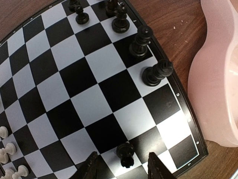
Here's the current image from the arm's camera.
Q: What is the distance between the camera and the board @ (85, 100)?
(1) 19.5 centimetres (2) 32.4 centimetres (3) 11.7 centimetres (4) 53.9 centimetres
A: 3
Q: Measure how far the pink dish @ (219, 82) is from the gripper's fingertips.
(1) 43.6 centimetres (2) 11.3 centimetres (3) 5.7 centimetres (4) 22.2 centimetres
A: 2
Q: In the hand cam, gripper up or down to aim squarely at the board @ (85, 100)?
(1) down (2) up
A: 2
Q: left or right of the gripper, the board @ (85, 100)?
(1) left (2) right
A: 1
